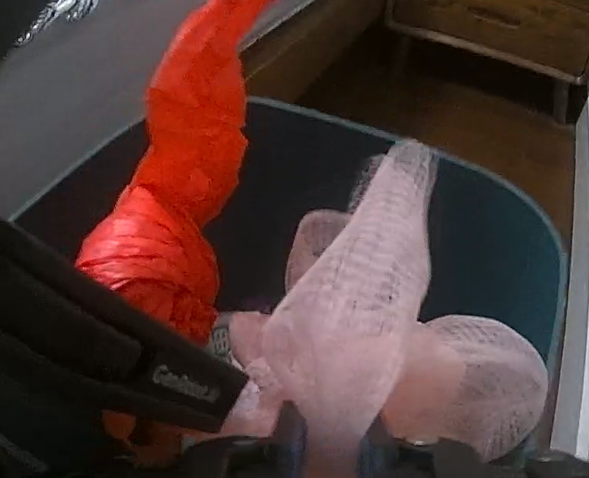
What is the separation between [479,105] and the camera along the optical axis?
1207 millimetres

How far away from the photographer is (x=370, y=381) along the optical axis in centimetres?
11.4

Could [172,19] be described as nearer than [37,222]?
No

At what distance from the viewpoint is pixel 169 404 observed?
0.12 m

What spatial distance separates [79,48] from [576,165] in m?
0.96

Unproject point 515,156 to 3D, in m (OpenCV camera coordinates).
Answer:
(0.434, -0.168, 1.081)

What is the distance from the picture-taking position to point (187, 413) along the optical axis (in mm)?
121

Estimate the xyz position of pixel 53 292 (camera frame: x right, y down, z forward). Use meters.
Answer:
(-0.042, 0.009, 0.094)

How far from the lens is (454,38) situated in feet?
3.87

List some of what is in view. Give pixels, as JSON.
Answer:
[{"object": "pink net", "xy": [385, 309]}]

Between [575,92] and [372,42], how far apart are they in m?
0.49

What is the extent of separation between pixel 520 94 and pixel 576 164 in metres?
0.26

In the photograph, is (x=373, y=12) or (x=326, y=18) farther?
(x=373, y=12)

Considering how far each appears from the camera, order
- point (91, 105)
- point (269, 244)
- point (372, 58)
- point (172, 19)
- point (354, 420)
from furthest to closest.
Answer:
point (372, 58), point (172, 19), point (91, 105), point (269, 244), point (354, 420)

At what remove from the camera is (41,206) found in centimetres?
23.8

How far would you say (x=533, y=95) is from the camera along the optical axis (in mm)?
1261

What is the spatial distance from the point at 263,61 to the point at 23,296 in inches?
27.65

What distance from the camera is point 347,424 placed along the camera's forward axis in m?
0.11
